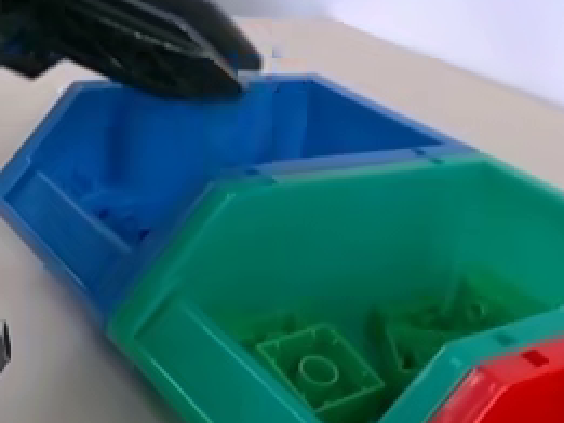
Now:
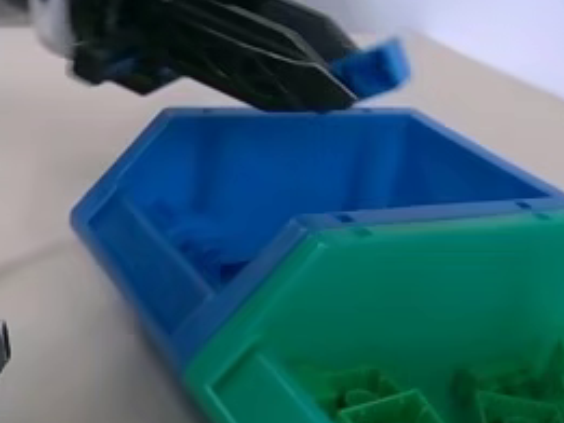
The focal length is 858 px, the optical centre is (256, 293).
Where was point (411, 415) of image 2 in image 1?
[324, 346]
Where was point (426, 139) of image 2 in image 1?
[327, 98]
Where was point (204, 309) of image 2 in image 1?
[122, 265]
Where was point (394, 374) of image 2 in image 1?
[309, 317]
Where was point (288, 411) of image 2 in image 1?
[207, 348]
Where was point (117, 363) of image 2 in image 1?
[43, 327]
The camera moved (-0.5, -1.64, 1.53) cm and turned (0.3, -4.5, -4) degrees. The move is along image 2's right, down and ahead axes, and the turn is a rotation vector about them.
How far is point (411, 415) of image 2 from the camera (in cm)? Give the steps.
Match in image 1: (324, 346)
Lens distortion: small
With the camera's turn undone = (324, 346) rotated by (-0.3, 4.5, 4) degrees = (388, 358)
Disparity in y = 358 - 415 = -57 px
Pixels from centre = 358 - 293 = 65 px
Depth = (focal length * move down - pixels from centre * move ahead) / disparity = (858 * (-1.64) - 65 * 1.53) / (-57) = (-1407.12 - 99.45) / (-57) = -1506.57 / (-57) = 26.4 cm
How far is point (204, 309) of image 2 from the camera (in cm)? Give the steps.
Match in image 1: (122, 265)
Lens distortion: small
With the camera's turn undone = (122, 265) rotated by (-0.3, 4.5, 4) degrees = (192, 263)
Disparity in y = 263 - 309 = -46 px
Pixels from centre = 263 - 293 = -30 px
Depth = (focal length * move down - pixels from centre * move ahead) / disparity = (858 * (-1.64) - (-30) * 1.53) / (-46) = (-1407.12 - (-45.9)) / (-46) = -1361.22 / (-46) = 29.6 cm
